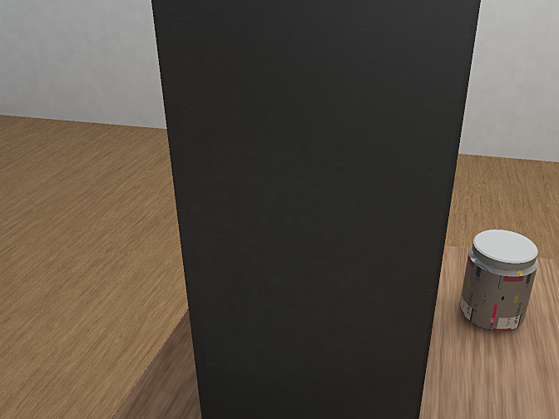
Weighing the jar near 498,279 against point 543,191 for camera distance, the nearer is the jar near 498,279.
The vector from the jar near 498,279 to point 343,109 has a length of 44.5 centimetres.
The distance between the lens and point 437,359 is 68.6 centimetres.
Along the camera's viewing axis, point 210,377 is 49.7 centimetres out.
From the lens, point 343,109 is about 34.4 centimetres away.
